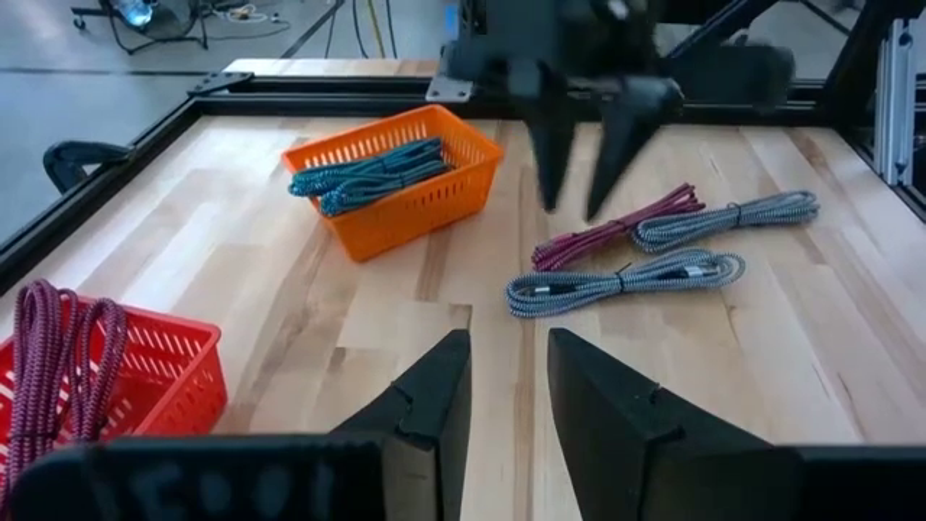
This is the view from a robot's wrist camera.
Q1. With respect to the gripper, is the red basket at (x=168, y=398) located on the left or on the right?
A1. Left, I think.

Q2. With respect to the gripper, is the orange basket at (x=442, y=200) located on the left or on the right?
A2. Left, I think.

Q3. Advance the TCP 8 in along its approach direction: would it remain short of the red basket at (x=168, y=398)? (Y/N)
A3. N

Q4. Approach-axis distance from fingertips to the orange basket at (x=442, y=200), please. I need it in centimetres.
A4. Estimated 26.6 cm.

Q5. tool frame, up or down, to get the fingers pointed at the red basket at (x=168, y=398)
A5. The gripper should go down.

